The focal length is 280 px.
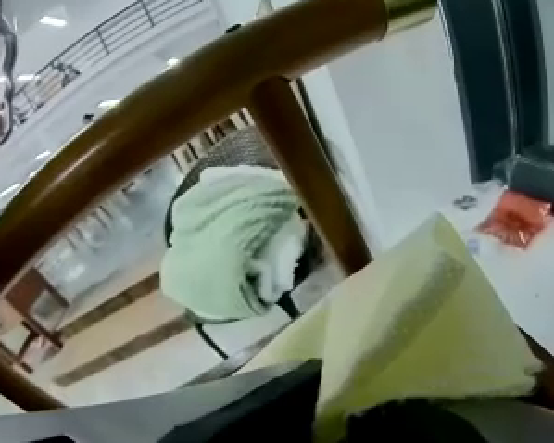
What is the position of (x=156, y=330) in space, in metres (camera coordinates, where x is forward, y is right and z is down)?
(1.316, -0.604, 0.529)

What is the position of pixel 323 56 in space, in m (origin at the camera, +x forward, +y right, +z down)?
(0.097, 0.016, -0.063)

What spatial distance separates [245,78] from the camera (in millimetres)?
95

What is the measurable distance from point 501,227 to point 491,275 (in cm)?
12.0

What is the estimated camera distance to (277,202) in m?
0.68

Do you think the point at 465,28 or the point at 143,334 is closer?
the point at 465,28

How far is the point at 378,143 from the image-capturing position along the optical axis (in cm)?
48.8

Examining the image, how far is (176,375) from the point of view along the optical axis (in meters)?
1.17

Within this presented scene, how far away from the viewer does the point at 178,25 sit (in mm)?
5221

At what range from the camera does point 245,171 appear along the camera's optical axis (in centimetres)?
82.2

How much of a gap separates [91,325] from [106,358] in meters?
0.38

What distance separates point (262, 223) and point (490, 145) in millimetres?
532

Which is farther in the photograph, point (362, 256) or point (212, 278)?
point (212, 278)

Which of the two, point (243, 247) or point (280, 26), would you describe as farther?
point (243, 247)

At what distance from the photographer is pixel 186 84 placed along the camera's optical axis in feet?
0.31

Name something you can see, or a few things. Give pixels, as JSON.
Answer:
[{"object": "cloth", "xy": [438, 308]}]

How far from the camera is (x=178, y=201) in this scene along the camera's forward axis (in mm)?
812

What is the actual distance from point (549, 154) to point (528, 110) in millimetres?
118
